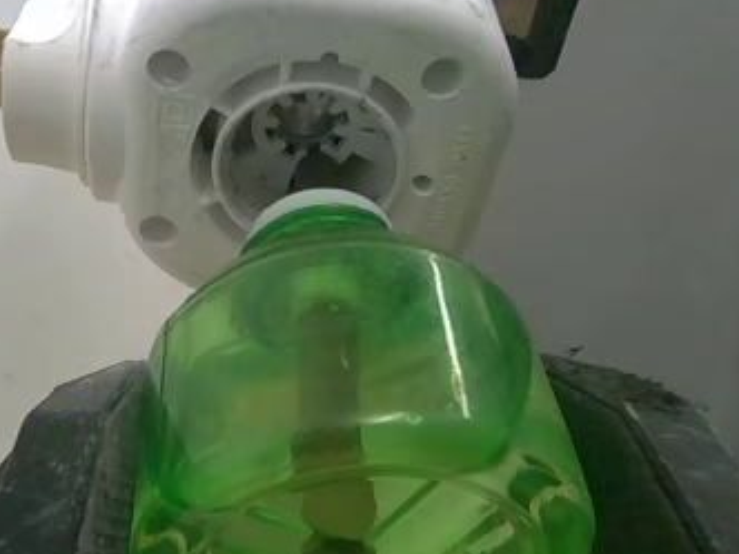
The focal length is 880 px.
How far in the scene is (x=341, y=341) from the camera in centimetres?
8.0

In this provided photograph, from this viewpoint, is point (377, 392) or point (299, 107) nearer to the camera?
point (377, 392)

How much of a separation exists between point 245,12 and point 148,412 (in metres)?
0.05

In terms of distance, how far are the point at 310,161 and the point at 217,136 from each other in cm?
1.5

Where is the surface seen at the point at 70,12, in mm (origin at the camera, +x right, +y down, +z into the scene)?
(-42, -37, 120)

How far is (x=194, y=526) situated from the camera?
76 millimetres

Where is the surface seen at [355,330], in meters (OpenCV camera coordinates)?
(-0.001, 0.005, 0.081)

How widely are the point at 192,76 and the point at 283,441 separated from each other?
0.06 metres

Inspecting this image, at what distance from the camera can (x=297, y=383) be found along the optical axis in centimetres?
7.7

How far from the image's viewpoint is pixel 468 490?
75 mm

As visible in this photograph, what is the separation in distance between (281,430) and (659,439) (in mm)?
32

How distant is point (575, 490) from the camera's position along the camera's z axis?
3.05 inches

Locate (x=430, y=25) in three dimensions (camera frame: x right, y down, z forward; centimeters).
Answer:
(0.7, -3.1, 11.3)

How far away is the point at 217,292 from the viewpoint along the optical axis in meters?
0.09

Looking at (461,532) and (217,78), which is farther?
(217,78)

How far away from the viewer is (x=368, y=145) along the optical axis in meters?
0.12

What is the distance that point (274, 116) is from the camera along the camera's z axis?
12.0cm

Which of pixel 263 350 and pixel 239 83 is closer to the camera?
pixel 263 350

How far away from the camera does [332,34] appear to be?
4.37 inches

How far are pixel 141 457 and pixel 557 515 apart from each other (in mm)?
38

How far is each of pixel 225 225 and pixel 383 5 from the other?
0.04 metres
